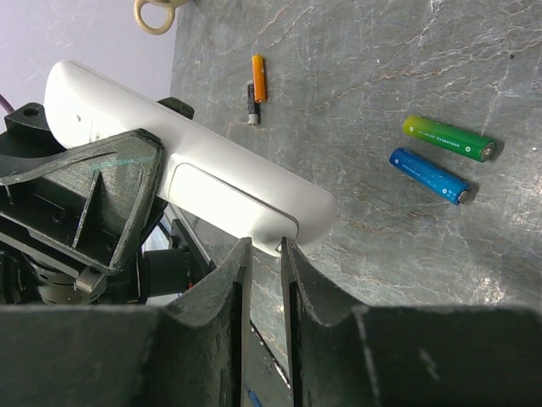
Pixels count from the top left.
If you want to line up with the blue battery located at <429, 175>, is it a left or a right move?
Looks like right.
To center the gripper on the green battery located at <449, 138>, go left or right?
Easy: right.
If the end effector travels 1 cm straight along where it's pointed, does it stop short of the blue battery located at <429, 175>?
yes
